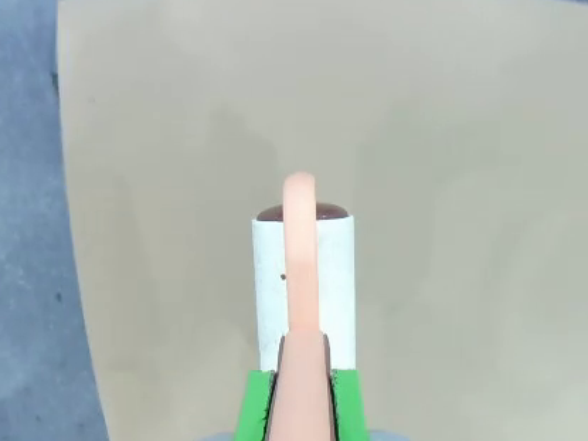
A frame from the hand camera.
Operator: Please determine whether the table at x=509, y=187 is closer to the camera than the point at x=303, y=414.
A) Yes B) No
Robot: B)
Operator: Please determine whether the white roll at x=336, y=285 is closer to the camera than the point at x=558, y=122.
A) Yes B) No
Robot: A)
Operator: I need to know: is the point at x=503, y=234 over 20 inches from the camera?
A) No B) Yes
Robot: A)
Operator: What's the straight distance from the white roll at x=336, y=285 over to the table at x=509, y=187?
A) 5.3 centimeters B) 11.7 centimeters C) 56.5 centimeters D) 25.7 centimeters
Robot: D)
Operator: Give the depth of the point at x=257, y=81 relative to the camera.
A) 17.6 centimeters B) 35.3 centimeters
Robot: B)
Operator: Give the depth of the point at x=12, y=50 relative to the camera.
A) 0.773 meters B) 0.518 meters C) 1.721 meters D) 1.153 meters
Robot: D)
